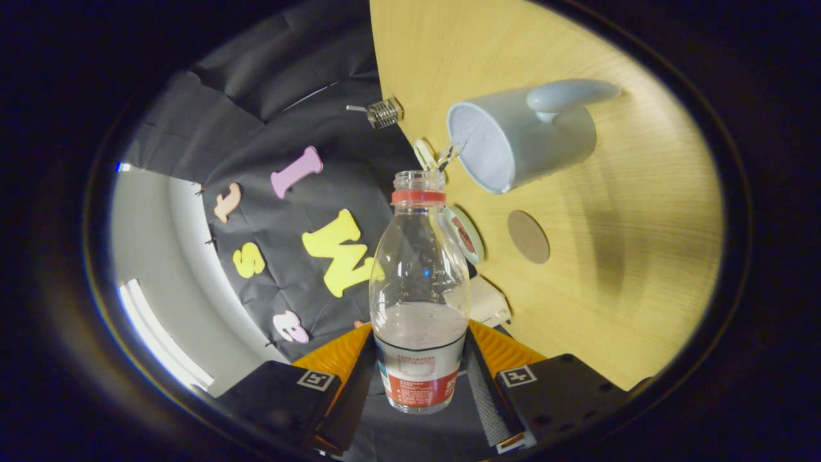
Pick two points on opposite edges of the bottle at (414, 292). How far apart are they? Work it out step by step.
Real span ≈ 5.3 cm
Edge pixels: (369, 292), (467, 292)
Span in the image = 467 − 369 = 98 px
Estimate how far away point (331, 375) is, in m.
0.07
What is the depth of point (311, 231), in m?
0.83
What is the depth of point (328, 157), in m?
0.78
